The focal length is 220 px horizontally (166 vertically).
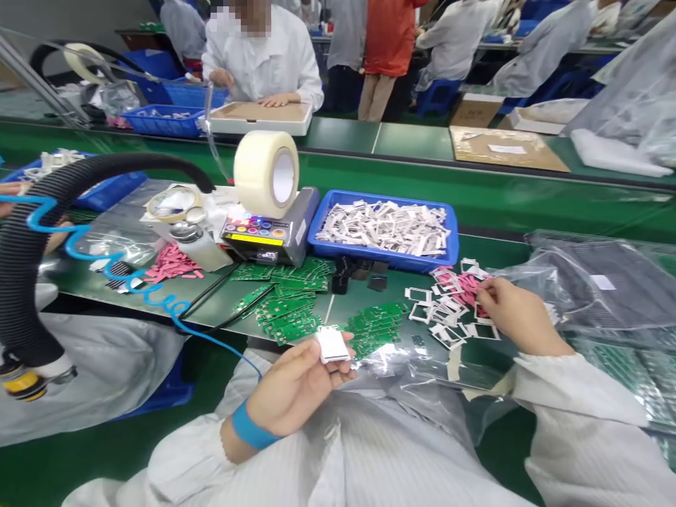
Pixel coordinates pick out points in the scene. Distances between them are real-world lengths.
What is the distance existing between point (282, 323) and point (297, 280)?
3.59 inches

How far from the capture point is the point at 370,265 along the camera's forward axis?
40.7cm

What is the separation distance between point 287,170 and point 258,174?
75mm

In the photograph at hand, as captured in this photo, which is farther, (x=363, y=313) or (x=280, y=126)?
(x=280, y=126)

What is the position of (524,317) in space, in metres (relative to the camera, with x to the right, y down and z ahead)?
(0.231, 0.107, 0.304)

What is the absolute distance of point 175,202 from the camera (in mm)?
340

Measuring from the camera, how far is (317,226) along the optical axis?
0.403m

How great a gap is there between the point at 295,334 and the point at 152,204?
37.4cm

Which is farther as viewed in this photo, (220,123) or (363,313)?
(220,123)

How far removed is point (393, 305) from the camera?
38.4 centimetres

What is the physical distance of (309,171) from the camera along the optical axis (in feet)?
2.808

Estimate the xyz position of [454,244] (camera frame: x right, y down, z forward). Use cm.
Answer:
(19.3, -2.0, 39.4)

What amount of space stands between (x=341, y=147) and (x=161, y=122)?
3.927 feet

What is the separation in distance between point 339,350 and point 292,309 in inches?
5.87

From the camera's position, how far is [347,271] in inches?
15.25

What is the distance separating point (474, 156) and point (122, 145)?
1.401m

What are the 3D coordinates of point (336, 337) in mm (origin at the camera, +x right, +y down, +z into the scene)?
(-3, 119, 236)

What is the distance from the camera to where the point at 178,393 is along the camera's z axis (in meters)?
0.812

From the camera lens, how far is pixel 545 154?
0.766 m

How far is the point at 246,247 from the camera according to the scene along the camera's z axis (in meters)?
0.336
